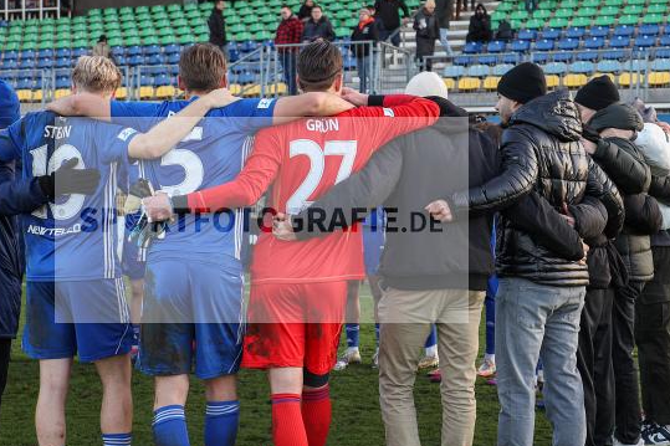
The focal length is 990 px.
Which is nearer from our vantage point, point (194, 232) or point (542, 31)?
point (194, 232)

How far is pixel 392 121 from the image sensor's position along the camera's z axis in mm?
3846

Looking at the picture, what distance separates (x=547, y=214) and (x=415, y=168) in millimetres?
600

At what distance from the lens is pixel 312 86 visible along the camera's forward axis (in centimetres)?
382

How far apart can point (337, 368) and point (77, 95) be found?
3947 mm

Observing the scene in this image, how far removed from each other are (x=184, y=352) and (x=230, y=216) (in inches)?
21.1

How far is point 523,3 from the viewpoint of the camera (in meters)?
21.6

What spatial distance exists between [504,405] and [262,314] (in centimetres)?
115

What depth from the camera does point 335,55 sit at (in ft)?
12.5

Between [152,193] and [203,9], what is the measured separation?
879 inches

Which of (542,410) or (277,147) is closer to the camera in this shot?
(277,147)

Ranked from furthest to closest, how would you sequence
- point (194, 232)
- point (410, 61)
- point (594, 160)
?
1. point (410, 61)
2. point (594, 160)
3. point (194, 232)

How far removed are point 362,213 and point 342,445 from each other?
1803mm

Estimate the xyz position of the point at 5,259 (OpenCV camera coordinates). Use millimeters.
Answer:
(-1374, 151, 4027)

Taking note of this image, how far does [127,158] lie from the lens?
3.78 m

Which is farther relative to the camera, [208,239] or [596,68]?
[596,68]

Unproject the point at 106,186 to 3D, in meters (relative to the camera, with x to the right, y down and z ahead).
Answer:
(-0.89, -0.14, 3.80)

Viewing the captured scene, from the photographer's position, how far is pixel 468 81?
1653 cm

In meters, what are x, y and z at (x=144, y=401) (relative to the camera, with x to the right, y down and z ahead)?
(-1.18, 1.12, 6.07)

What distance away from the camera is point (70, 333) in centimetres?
384

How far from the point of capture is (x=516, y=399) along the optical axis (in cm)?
413

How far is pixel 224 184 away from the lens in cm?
358

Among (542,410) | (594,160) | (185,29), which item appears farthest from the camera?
(185,29)
